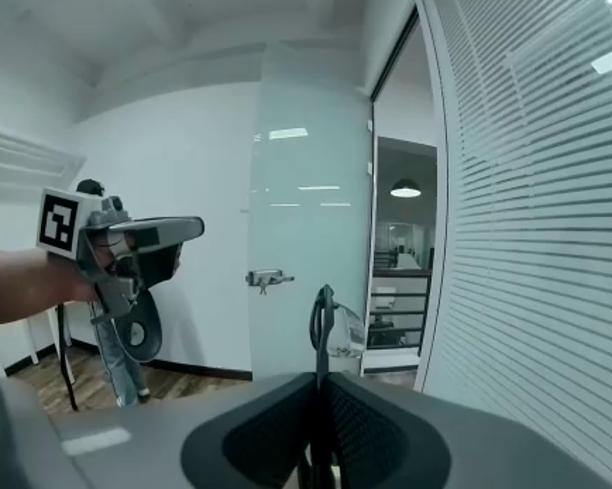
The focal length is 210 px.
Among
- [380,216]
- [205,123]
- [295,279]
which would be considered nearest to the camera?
[295,279]

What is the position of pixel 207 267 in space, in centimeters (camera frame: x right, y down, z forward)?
(-76.5, 16.4, 159.0)

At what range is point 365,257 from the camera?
1.479 metres

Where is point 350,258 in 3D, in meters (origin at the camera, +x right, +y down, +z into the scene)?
(0.293, 0.091, 1.383)

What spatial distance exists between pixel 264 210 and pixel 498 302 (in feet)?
3.130

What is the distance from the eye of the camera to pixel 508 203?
36.8 cm

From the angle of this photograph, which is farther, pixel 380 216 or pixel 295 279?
pixel 380 216

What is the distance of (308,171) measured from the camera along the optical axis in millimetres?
1159

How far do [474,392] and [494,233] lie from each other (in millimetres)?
419

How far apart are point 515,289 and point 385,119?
5.969 feet

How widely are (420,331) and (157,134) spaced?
303.6cm

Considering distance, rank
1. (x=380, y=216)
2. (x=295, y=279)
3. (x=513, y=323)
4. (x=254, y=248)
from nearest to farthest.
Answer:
(x=513, y=323) → (x=254, y=248) → (x=295, y=279) → (x=380, y=216)

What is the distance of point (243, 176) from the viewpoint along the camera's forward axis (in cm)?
157.2

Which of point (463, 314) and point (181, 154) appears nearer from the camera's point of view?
point (463, 314)

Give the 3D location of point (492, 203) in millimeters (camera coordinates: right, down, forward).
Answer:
(455, -114, 416)

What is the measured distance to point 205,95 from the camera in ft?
5.149

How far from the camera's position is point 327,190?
124.8 centimetres

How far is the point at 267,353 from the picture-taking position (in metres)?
1.020

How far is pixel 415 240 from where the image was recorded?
2341 millimetres

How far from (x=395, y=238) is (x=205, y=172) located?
200.9 centimetres

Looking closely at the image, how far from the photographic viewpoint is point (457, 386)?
440mm

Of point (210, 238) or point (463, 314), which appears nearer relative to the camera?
point (463, 314)

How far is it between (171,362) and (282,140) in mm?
2026
